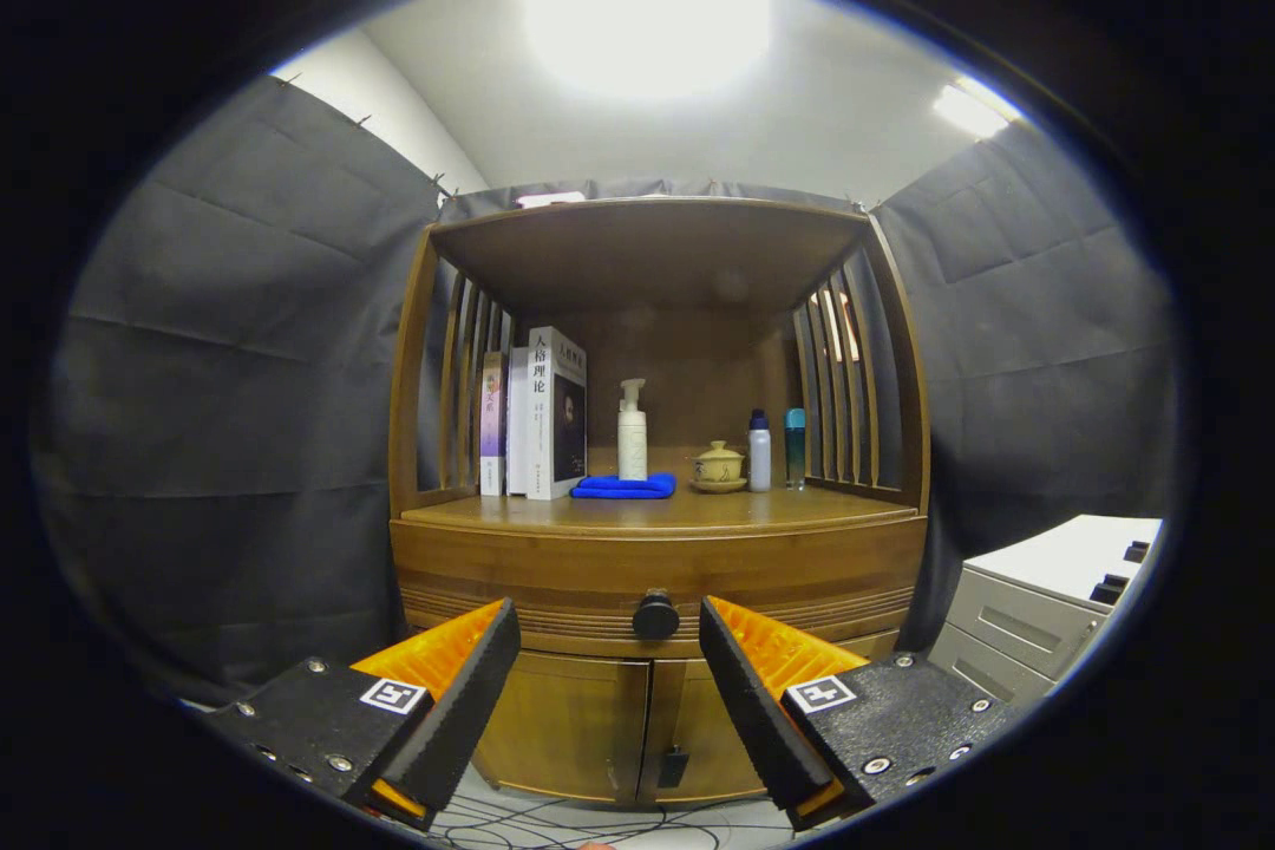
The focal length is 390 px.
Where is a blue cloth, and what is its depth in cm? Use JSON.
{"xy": [600, 488], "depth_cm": 51.8}
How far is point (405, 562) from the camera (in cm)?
33.3
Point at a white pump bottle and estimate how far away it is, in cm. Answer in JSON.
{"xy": [631, 417], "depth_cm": 59.1}
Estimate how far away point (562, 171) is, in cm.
188.1
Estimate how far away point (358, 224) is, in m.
0.83
